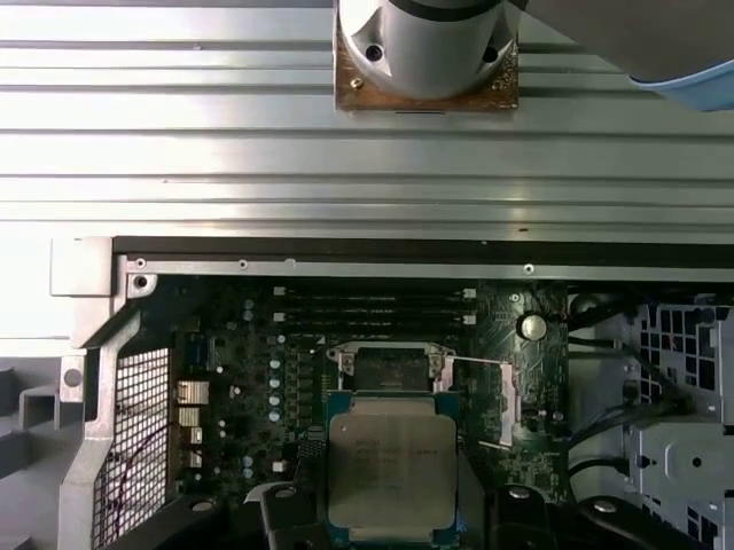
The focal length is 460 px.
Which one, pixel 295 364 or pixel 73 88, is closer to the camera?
pixel 295 364

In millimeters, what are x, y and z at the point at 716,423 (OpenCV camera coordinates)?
(219, 90, 281)

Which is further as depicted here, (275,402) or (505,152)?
(505,152)

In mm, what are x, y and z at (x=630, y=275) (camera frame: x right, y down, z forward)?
(128, -2, 218)

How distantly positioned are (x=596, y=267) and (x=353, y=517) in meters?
0.16

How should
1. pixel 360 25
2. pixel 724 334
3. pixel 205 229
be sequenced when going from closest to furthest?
pixel 724 334 → pixel 360 25 → pixel 205 229

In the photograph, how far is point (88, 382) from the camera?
0.23 m

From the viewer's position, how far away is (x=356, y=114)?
1.305 ft

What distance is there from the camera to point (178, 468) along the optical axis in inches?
13.47

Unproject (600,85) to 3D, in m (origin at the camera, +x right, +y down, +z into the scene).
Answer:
(0.208, -0.172, 0.398)

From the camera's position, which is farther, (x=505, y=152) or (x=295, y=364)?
(x=505, y=152)

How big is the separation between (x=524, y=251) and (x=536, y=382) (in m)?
0.18

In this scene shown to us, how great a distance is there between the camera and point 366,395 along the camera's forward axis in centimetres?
16.2

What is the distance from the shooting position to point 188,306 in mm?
309

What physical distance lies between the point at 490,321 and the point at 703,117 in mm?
269

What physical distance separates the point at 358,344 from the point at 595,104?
0.968 feet

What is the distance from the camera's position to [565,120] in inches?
15.63

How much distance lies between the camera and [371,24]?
1.142ft

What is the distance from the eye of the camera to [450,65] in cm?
34.3

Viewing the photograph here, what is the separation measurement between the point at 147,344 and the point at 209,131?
0.687ft

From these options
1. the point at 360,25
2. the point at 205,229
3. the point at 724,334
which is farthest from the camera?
the point at 205,229

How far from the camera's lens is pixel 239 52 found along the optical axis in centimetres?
40.1

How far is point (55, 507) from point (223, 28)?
43.5cm
